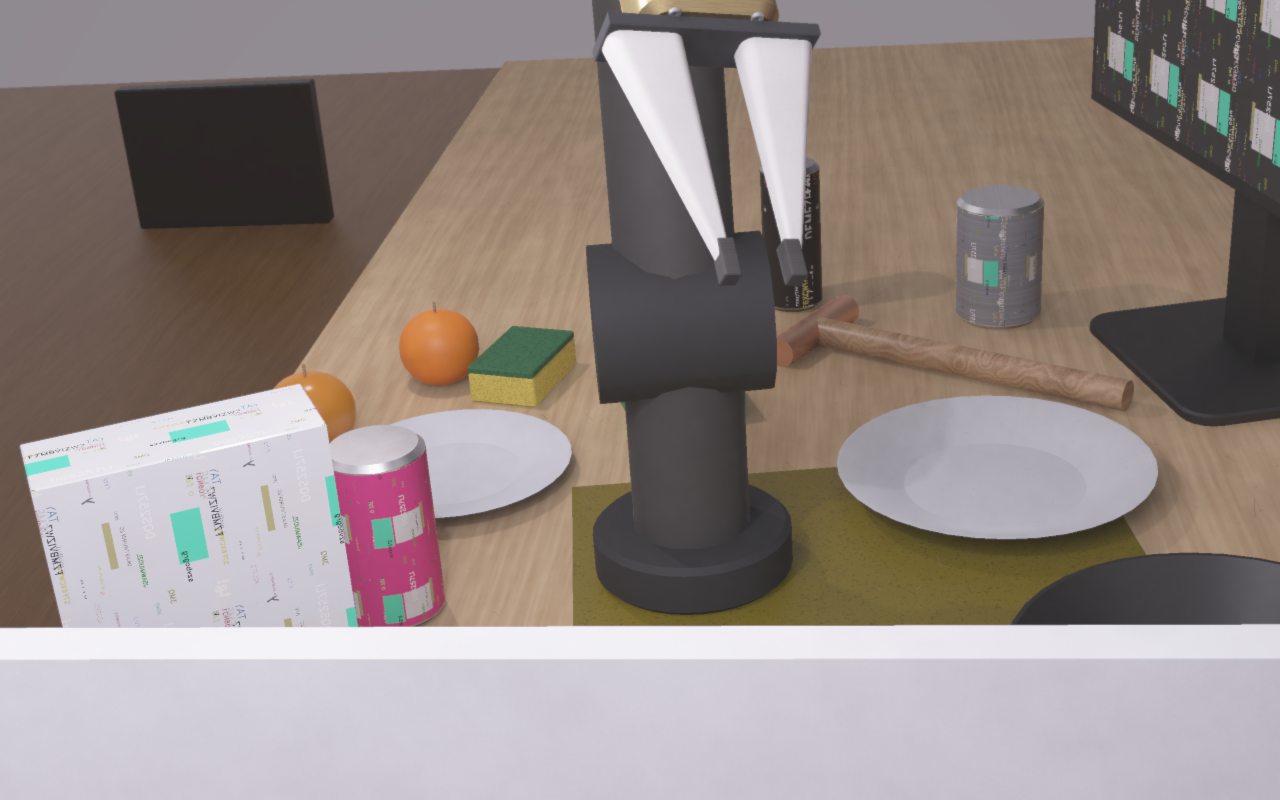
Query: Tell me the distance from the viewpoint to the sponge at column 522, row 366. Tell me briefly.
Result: Looking through the camera, the sponge at column 522, row 366 is about 4.7ft away.
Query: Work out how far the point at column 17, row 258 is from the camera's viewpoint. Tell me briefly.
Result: In this image, the depth of the point at column 17, row 258 is roughly 13.9ft.
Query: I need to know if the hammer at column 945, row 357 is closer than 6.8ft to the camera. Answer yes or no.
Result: yes
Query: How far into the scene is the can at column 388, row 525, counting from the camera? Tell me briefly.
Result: The estimated depth of the can at column 388, row 525 from the camera is 3.6ft.
